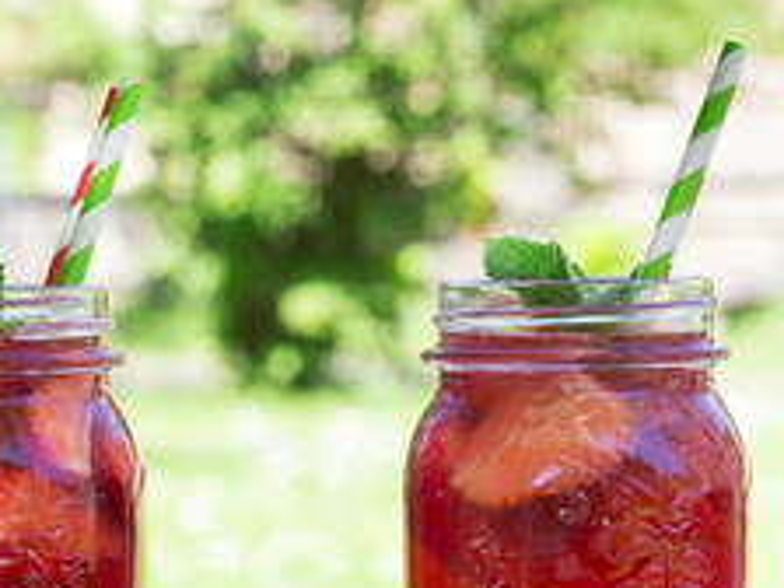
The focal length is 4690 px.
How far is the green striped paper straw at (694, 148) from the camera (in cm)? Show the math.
Endpoints: (740, 44), (649, 281)
Physical size ≈ 5.9 cm
Size in the image = √((740 - 649)² + (281 - 44)²) = 254 px
Distance = focal length × physical size / size in the image = 4690 × 5.9 / 254 = 108.9 cm
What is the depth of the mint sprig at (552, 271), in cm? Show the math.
Endpoints: (482, 265), (640, 285)
Physical size ≈ 3.7 cm
Size in the image = √((640 - 482)² + (285 - 265)²) = 159 px
Distance = focal length × physical size / size in the image = 4690 × 3.7 / 159 = 109.1 cm
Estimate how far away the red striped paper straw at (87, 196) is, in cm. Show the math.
Endpoints: (131, 79), (62, 288)
Physical size ≈ 5.2 cm
Size in the image = √((131 - 62)² + (288 - 79)²) = 220 px
Distance = focal length × physical size / size in the image = 4690 × 5.2 / 220 = 110.9 cm
